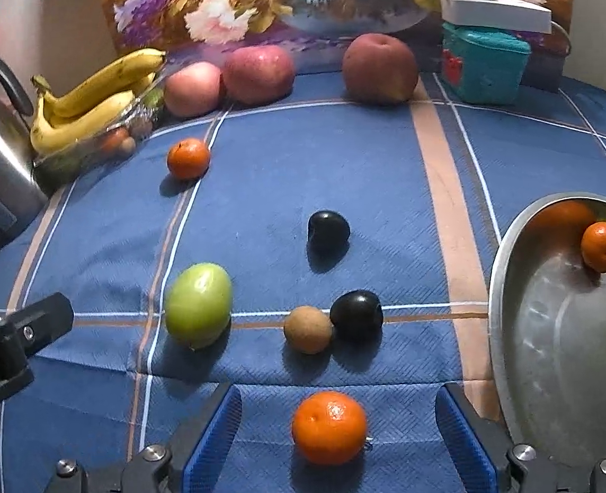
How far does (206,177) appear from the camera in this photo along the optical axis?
10.94 inches

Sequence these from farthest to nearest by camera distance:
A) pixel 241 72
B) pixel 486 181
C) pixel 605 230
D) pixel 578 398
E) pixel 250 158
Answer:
pixel 241 72 → pixel 250 158 → pixel 486 181 → pixel 605 230 → pixel 578 398

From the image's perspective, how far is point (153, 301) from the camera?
21.4cm

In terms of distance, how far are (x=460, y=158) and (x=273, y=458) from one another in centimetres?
25.8

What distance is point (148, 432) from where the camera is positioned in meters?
0.162

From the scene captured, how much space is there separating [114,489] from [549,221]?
261 millimetres

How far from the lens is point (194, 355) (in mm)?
186

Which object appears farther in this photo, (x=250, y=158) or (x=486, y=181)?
(x=250, y=158)

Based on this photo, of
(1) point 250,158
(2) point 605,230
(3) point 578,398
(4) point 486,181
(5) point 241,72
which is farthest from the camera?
(5) point 241,72

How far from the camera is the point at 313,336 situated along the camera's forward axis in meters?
0.164

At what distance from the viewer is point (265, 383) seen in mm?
169

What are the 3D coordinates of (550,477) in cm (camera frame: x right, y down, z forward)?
(6.0, 5.4, 4.6)

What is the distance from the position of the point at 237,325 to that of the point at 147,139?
277 millimetres

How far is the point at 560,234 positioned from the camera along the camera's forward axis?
7.08 inches

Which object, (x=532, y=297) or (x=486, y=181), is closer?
(x=532, y=297)

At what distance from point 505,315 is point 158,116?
1.311 feet

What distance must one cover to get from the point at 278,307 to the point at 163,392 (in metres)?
0.092

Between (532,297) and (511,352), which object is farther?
(532,297)

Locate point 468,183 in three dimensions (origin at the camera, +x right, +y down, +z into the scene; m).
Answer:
(0.126, -0.054, 0.227)

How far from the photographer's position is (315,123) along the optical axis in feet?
0.967

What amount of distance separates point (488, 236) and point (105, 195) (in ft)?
1.179

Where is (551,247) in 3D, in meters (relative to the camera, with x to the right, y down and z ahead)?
(0.173, -0.007, 0.180)

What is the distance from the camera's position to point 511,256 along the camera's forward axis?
0.157 meters
